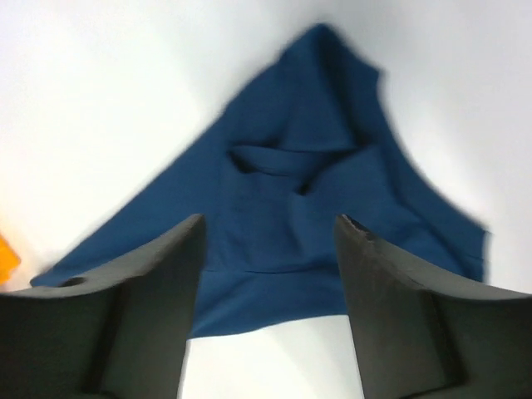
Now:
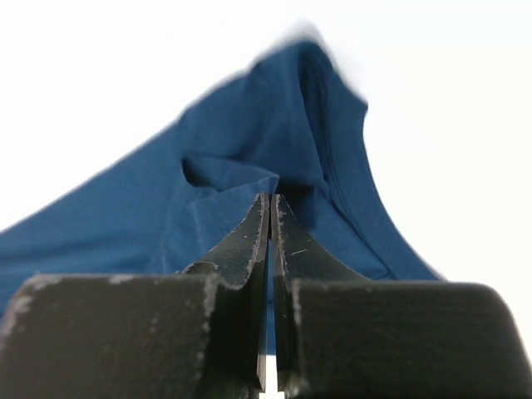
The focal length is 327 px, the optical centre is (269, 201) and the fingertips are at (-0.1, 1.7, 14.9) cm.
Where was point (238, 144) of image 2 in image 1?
[275, 126]
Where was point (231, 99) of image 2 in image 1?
[264, 88]
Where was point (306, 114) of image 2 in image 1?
[330, 89]
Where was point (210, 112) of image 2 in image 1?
[248, 103]
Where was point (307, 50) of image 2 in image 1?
[323, 33]
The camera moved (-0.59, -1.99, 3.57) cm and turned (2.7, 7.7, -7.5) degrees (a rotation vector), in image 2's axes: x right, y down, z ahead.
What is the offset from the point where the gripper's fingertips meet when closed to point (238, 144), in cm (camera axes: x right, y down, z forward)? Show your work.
In image 1: (275, 126)
Lens distortion: small
Without the rotation = (275, 126) rotated by (-2.7, -7.7, 7.5) degrees = (240, 140)
Parallax in y = 140 - 144 = -4 px, too small to triangulate
Depth ≈ 23.1 cm
Right of the camera = (x - centre x) · depth / focal length = (238 - 269) · 23.1 / 327 = -2.2 cm
Down from the camera = (y - centre y) · depth / focal length = (144 - 201) · 23.1 / 327 = -4.0 cm
Offset = (right, down, depth) - fingertips = (-2.2, -4.0, 23.1) - (-0.1, 1.7, 14.9) = (-2.1, -5.7, 8.2) cm
Between the fingers? no
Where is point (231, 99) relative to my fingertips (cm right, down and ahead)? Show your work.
In image 1: (264, 88)
Lens distortion: small
Without the rotation = (264, 88) rotated by (-2.7, -7.7, 7.5) degrees = (234, 102)
Parallax in x = 234 - 231 = 3 px, too small to triangulate
Depth ≈ 22.6 cm
Right of the camera = (x - centre x) · depth / focal length = (231 - 269) · 22.6 / 327 = -2.6 cm
Down from the camera = (y - centre y) · depth / focal length = (99 - 201) · 22.6 / 327 = -7.0 cm
Offset = (right, down, depth) - fingertips = (-2.6, -7.0, 22.6) - (-0.1, 1.7, 14.9) = (-2.5, -8.7, 7.7) cm
Between the fingers? no
